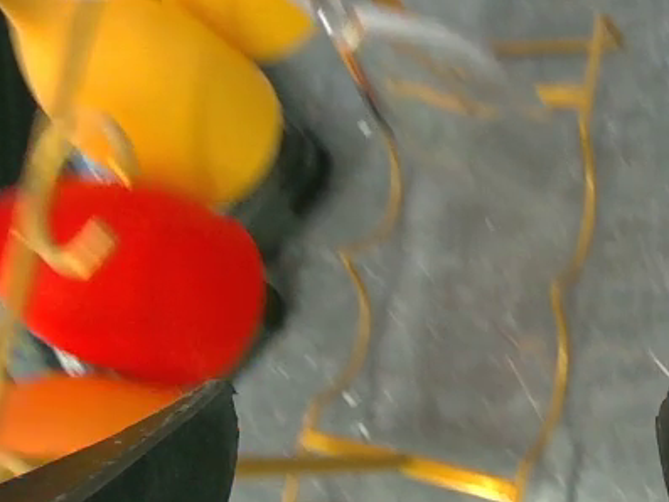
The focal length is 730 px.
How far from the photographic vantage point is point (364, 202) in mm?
548

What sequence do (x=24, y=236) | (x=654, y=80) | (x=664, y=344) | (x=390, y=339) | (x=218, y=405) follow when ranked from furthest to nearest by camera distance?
(x=390, y=339) → (x=654, y=80) → (x=664, y=344) → (x=24, y=236) → (x=218, y=405)

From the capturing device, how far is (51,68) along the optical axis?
1.003 feet

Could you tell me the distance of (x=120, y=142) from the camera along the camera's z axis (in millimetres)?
310

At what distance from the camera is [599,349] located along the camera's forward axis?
1.364ft

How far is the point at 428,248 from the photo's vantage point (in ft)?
1.656

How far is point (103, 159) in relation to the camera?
325 mm

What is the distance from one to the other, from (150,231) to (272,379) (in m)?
0.266

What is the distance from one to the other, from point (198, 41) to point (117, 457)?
0.859 feet

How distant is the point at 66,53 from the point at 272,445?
332 mm

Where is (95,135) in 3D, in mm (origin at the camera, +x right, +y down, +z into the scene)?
(-94, -46, 318)

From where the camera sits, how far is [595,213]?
17.29 inches

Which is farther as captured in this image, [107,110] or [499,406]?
[499,406]

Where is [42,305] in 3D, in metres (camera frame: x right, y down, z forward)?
(-0.105, 0.021, 0.287)

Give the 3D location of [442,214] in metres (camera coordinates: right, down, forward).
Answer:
(0.076, -0.025, 0.505)

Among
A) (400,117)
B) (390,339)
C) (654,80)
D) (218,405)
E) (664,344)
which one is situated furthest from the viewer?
(400,117)

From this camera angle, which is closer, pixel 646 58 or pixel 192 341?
pixel 192 341

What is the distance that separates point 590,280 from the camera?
430mm

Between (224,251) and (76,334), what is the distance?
7.4cm

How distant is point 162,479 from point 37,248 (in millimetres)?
91

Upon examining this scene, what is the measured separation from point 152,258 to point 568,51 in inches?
12.45

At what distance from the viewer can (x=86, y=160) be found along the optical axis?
1.076ft

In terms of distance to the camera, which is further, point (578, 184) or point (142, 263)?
point (578, 184)
